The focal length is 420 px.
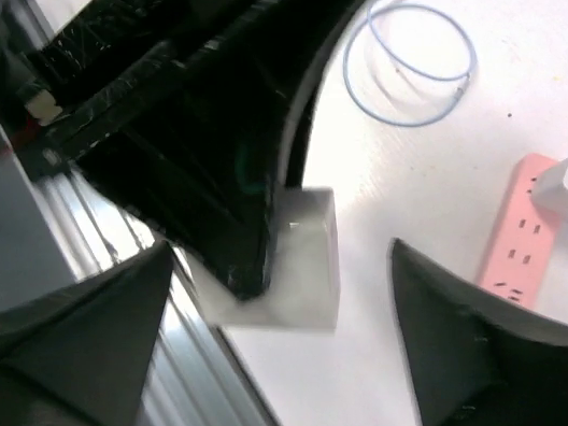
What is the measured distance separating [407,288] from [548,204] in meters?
0.287

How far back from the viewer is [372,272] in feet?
1.296

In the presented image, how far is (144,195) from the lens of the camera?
13.1 cm

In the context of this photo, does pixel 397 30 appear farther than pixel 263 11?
Yes

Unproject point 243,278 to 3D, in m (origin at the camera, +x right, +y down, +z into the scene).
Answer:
(-0.014, 0.022, 0.147)

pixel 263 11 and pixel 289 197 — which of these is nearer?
pixel 263 11

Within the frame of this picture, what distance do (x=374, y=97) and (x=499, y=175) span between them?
0.142 meters

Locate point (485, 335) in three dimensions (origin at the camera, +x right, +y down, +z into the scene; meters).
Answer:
(0.036, 0.022, 0.074)

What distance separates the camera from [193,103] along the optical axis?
0.112 meters

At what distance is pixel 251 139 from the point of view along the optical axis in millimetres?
117

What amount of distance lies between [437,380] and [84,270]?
40.5cm

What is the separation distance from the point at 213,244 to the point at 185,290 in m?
0.290

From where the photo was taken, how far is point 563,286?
1.220 ft

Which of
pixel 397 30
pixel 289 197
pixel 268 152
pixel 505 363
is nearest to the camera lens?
pixel 505 363

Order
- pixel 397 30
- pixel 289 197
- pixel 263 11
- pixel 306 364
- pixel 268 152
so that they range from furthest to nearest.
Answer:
pixel 397 30, pixel 306 364, pixel 289 197, pixel 268 152, pixel 263 11

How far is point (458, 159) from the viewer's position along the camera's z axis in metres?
0.400

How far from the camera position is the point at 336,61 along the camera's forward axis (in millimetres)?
431

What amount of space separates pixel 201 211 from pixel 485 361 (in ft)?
0.294

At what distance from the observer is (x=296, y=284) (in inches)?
6.17

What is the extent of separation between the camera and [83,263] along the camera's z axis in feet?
1.413

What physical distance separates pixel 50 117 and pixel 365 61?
37.2cm

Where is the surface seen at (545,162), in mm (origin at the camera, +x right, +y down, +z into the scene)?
(231, -44, 364)

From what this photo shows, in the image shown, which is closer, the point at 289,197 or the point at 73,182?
the point at 289,197
